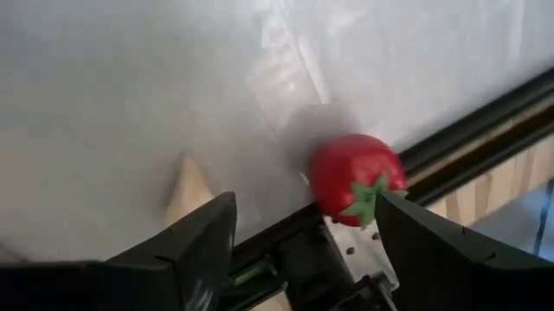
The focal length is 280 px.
1. How far off is the red tomato at (x=357, y=180) from point (x=271, y=151)?
7.1 cm.
2. Give the depth of the red tomato at (x=357, y=180) relative to the camera.
19.8 cm.
3. Estimate the distance between the camera and point (x=214, y=20).
16.8 cm.
4. Tell me whether point (x=526, y=109) is closer to the camera than point (x=304, y=91).
No.
5. Which is the more distant of point (x=63, y=25) and point (x=271, y=151)?
Point (x=271, y=151).
6. Tell me the distance from the camera to point (x=476, y=17).
22.3 cm.
